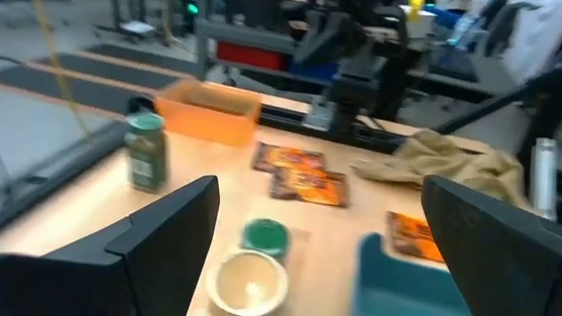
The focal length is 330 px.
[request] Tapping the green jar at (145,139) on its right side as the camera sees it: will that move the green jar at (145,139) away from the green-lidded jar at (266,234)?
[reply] Yes.
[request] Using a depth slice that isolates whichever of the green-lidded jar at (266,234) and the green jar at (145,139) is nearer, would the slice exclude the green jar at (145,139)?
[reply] Yes.
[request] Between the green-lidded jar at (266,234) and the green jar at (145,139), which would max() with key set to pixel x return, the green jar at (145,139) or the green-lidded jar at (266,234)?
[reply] The green-lidded jar.
